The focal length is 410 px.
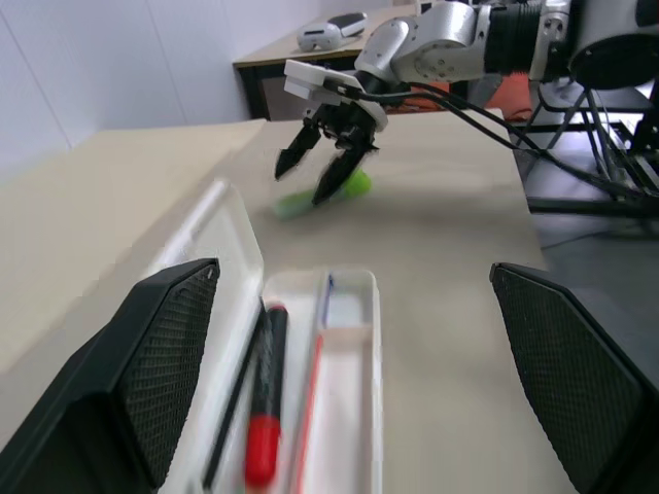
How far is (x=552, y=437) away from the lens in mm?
76

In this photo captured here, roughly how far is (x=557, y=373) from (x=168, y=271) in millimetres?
80

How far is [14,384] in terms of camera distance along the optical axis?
0.934 ft

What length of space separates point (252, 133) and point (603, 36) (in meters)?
0.52

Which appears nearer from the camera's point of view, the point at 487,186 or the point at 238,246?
the point at 238,246

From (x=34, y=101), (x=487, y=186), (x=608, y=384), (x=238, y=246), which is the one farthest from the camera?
(x=34, y=101)

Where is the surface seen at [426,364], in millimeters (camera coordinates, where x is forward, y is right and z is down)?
(245, 59, 70)

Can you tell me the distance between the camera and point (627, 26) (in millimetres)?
264

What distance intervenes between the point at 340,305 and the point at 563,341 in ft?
0.76

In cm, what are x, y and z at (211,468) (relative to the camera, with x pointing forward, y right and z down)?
(20.7, -6.1, 11.3)

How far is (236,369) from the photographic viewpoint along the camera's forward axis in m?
0.26

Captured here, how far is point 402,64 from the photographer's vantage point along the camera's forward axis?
360mm

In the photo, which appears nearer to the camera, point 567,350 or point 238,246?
point 567,350

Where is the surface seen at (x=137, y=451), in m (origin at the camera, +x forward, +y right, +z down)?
(0.061, -0.029, 0.031)

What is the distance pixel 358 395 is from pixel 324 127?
0.816ft

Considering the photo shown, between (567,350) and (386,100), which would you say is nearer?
(567,350)

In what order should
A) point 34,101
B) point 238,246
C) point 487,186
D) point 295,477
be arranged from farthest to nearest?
point 34,101, point 487,186, point 238,246, point 295,477

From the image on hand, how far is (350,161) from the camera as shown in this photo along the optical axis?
38.2cm

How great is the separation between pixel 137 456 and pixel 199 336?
0.03 meters

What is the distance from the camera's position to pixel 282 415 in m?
0.23

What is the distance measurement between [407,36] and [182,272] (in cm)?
34.7

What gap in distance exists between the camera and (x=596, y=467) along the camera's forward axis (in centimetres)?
6.4

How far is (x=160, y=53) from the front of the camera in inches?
33.98
